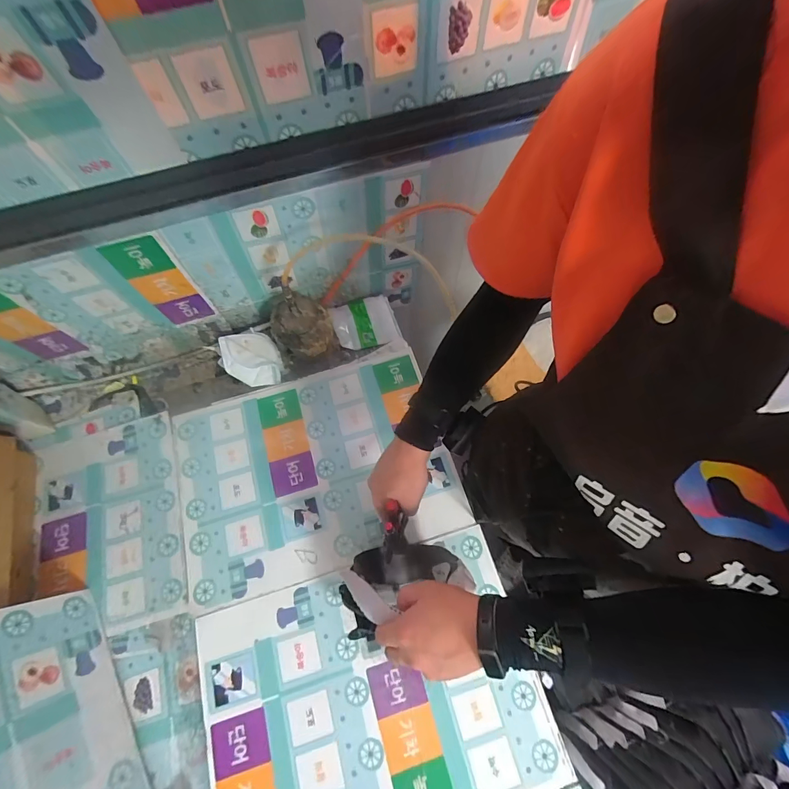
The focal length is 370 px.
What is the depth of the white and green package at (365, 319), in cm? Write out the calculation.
Edges: (335, 332), (394, 314)
Actual size ≈ 14.5 cm
Apparent size = √((394 - 335)² + (332 - 314)²) = 62 px
Distance from the camera = focal length · actual size / apparent size = 370 · 14.5 / 62 = 86.5 cm
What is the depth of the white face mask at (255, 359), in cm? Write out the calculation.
Edges: (220, 362), (283, 362)
Actual size ≈ 13.7 cm
Apparent size = 283 - 220 = 63 px
Distance from the camera = focal length · actual size / apparent size = 370 · 13.7 / 63 = 80.5 cm
